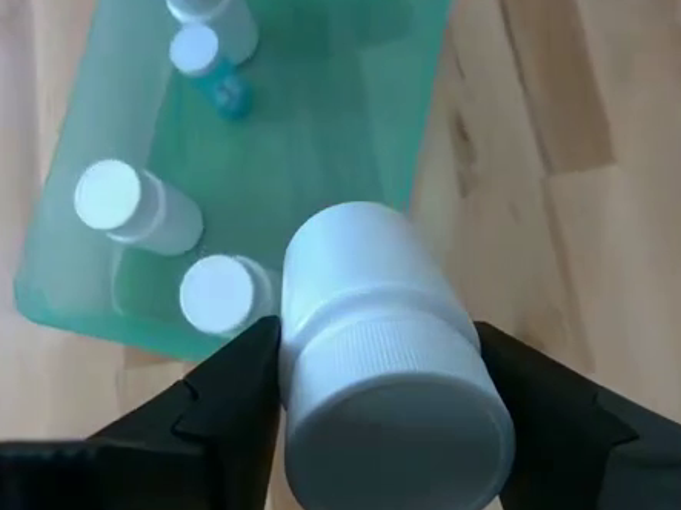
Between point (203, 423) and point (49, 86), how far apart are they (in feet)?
1.336

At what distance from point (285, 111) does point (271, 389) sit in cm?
27.8

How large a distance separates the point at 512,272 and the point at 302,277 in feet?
0.741

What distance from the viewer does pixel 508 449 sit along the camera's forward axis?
0.256ft

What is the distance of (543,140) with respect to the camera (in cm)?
31.0

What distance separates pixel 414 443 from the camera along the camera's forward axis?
0.076m

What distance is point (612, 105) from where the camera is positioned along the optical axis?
30.7 cm

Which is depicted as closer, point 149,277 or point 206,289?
point 206,289

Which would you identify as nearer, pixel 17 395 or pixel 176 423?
pixel 176 423

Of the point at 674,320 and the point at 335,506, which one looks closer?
the point at 335,506

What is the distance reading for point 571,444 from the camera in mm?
67

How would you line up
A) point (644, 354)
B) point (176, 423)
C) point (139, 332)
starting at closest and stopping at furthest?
1. point (176, 423)
2. point (644, 354)
3. point (139, 332)

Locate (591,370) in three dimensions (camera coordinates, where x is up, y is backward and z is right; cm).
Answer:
(-6.7, -28.5, 14.4)

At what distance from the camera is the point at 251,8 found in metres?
0.353

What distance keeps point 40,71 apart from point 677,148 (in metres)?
0.451

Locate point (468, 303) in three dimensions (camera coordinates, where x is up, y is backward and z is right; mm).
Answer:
(-29, -302, 77)

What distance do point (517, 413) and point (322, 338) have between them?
0.114ft

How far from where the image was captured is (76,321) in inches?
13.41

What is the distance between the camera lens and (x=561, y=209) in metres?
0.302

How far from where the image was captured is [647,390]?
27.8cm

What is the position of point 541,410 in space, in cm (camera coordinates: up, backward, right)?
(-2.3, -7.4, 3.0)

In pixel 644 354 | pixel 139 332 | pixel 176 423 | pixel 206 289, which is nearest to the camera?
pixel 176 423

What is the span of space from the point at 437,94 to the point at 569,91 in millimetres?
82
